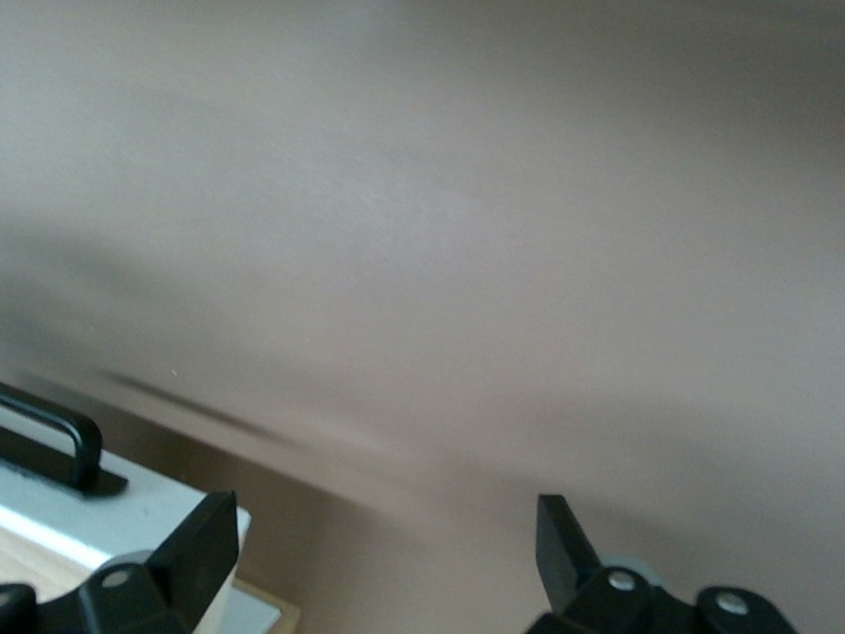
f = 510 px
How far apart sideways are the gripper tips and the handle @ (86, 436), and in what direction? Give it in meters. Left: 0.168 m.
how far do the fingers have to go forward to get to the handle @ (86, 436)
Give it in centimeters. ~10.6 cm.
